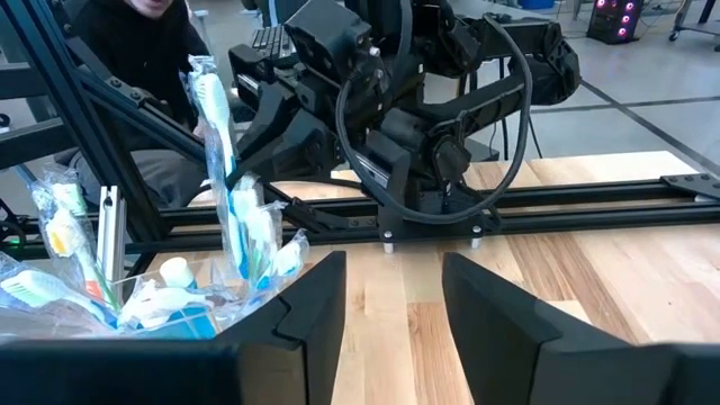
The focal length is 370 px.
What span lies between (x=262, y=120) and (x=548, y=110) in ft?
10.005

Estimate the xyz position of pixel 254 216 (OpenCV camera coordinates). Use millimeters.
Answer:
(-71, 8, 248)

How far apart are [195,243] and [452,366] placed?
1.132 feet

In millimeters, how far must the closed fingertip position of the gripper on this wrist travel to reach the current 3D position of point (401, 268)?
325

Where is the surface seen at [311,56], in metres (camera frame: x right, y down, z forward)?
(-0.034, -0.105, 0.260)

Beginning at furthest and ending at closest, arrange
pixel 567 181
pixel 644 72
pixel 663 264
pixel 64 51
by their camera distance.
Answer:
pixel 644 72
pixel 567 181
pixel 663 264
pixel 64 51

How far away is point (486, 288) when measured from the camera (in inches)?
3.12

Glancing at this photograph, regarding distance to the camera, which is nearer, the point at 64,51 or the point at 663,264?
the point at 64,51

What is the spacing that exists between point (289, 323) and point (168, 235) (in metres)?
0.484

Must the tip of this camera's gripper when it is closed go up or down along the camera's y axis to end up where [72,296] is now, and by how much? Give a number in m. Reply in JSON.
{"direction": "down", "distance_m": 0.042}

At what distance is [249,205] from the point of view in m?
0.257

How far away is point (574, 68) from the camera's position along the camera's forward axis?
48.0 centimetres

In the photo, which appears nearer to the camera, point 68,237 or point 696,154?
point 68,237

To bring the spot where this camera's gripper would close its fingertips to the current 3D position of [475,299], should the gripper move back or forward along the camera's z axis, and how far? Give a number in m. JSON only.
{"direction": "back", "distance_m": 0.029}

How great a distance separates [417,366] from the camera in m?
0.329

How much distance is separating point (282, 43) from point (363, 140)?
852mm

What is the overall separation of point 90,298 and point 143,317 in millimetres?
48

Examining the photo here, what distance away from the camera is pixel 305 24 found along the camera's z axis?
0.782 ft

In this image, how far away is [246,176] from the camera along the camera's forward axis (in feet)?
0.849

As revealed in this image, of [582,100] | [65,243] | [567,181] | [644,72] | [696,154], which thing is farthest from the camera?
[644,72]

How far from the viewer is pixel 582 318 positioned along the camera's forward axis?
353mm

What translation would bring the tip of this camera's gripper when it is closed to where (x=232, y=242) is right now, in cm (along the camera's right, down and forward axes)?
(-10.1, 0.9, 15.2)

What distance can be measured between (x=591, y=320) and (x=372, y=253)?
0.777 feet

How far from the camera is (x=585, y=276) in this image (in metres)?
0.395

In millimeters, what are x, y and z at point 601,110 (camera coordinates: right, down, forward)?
(1825, -704, 2734)

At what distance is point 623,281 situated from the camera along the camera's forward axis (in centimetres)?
38.3

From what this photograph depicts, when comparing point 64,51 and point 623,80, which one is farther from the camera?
point 623,80
